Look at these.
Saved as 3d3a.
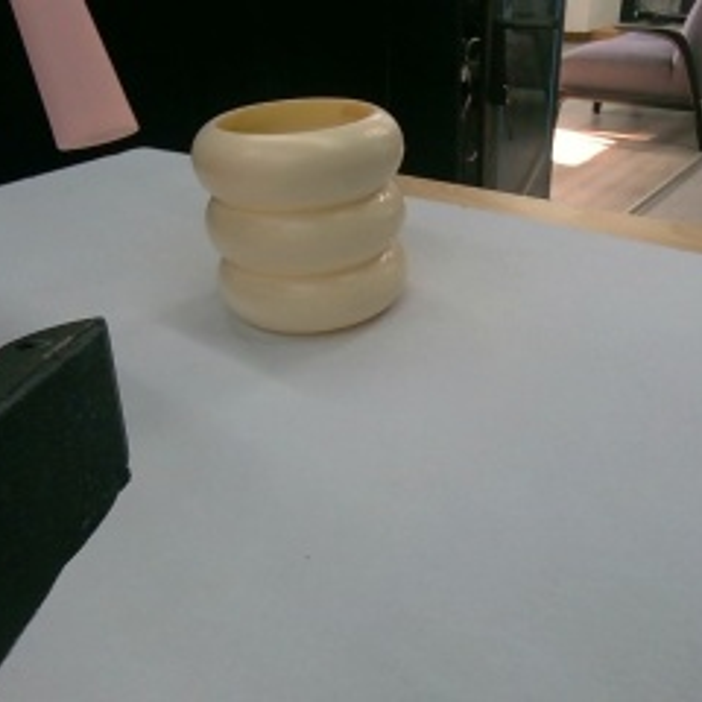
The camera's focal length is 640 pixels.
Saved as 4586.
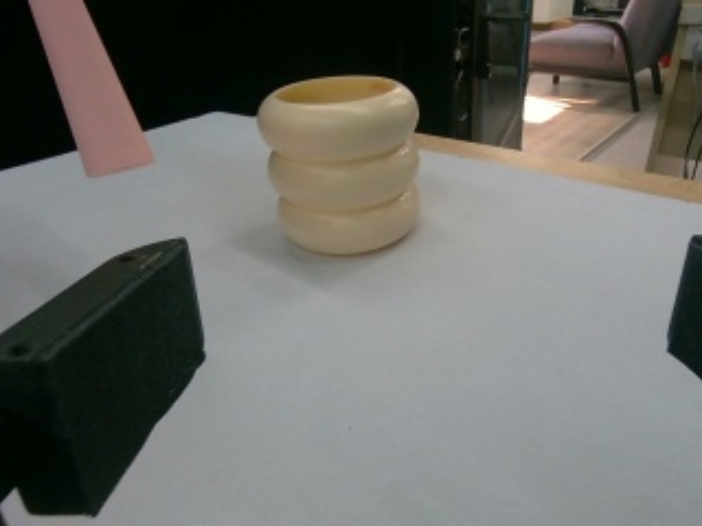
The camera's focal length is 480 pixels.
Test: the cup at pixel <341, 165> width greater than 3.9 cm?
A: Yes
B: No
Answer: A
